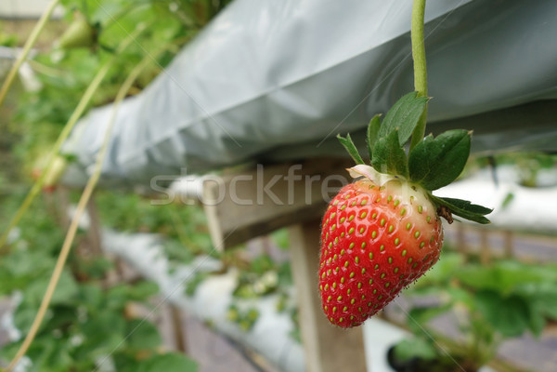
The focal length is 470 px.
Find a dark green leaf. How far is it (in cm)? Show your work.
Location: (439, 159)
Edges: (413, 180), (469, 134)
Apparent span = √((469 - 413)² + (180 - 134)²) = 72 px
Real span ≈ 1.6 cm
Distance = focal length × real span / apparent span = 470 × 1.6 / 72 = 10.4 cm
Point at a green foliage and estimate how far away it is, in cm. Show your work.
Location: (422, 155)
Edges: (372, 118), (489, 209)
Apparent span = √((489 - 372)² + (209 - 118)²) = 148 px
Real span ≈ 3.4 cm
Distance = focal length × real span / apparent span = 470 × 3.4 / 148 = 10.8 cm
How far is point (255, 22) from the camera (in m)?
0.156
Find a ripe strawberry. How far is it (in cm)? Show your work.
Location: (390, 214)
Edges: (340, 325), (427, 99)
Apparent span = √((427 - 340)² + (325 - 99)²) = 242 px
Real span ≈ 6.3 cm
Distance = focal length × real span / apparent span = 470 × 6.3 / 242 = 12.2 cm
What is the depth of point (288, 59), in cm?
14.6
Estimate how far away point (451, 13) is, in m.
0.108
